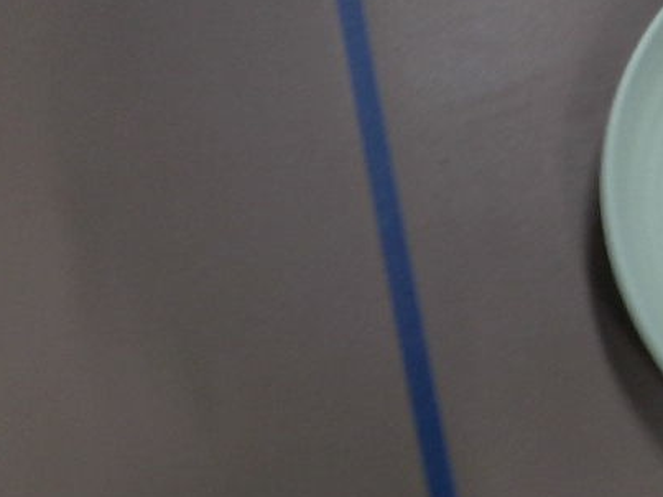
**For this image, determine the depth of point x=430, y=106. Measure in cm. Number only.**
29.3

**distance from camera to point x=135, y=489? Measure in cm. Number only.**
28.2

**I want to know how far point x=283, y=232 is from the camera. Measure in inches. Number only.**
11.5

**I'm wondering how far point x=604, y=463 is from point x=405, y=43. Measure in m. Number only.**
0.174

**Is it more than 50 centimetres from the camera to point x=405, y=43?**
no

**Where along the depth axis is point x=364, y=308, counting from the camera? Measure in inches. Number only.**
11.1

